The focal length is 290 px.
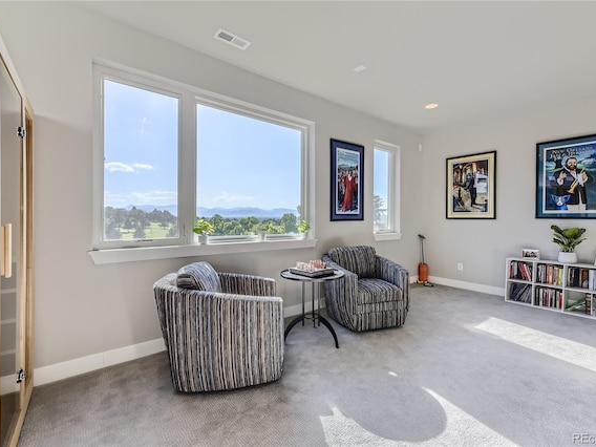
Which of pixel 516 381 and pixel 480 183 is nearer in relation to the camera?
pixel 516 381

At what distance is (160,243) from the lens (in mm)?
2614

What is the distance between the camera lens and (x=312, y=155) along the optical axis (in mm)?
3696

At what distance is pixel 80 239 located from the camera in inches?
87.2

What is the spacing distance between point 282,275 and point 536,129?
4107mm

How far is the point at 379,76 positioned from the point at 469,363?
2.86 m

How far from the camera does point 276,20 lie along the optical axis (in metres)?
2.29

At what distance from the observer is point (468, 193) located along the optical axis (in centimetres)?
471

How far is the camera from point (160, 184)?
2.63m

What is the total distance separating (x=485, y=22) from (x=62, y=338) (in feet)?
13.0

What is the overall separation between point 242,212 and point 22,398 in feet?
6.89

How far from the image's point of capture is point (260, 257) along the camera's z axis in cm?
323

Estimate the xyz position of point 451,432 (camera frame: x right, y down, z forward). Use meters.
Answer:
(0.84, 1.14, 1.58)

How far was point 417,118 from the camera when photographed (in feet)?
14.6

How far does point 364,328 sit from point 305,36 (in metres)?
2.75

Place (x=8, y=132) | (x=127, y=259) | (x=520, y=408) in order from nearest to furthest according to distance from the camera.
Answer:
(x=8, y=132) → (x=520, y=408) → (x=127, y=259)

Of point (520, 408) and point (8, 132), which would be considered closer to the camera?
point (8, 132)

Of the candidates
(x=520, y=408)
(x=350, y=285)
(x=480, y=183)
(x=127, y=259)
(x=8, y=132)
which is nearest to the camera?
(x=8, y=132)

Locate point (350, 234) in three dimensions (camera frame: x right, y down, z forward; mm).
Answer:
(752, 154, 4141)

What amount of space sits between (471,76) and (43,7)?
12.4 feet

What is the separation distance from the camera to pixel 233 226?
313 cm

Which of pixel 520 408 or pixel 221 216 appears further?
pixel 221 216

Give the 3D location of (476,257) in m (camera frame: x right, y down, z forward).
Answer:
(2.86, 0.54, 4.63)
